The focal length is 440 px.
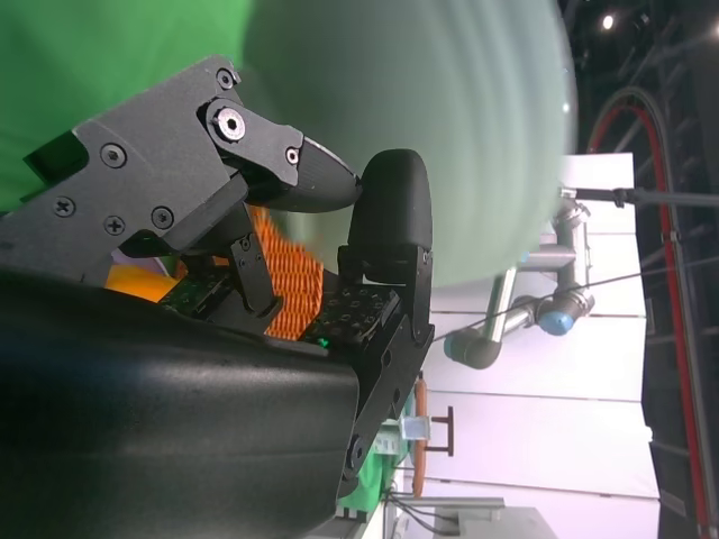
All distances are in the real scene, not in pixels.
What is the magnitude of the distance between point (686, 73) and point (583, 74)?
1.733m

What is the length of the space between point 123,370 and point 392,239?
8.5cm

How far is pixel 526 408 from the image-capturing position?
1933 mm

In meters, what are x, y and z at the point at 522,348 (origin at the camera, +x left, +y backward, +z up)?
(-0.725, -1.978, -0.364)

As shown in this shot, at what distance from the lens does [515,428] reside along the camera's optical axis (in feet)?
6.238

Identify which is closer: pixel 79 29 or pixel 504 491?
pixel 79 29

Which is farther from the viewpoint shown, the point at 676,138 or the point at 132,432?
the point at 676,138

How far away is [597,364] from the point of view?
1896 millimetres

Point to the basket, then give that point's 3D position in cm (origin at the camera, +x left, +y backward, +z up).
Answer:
(285, 275), at (9.0, -51.0, -0.8)

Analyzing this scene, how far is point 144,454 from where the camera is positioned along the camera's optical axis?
6.3 cm

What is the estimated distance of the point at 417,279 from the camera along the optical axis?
132 millimetres

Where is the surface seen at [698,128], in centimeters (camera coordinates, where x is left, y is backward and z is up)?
(-275.5, -355.6, 115.1)

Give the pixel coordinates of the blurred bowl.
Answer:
(448, 122)

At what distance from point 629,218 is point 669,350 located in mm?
2862

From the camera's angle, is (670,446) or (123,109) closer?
(123,109)

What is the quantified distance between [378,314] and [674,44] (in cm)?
492.2

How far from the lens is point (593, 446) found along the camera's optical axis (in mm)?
1809

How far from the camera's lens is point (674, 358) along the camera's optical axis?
3.997m

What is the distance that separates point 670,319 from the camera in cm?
413.2
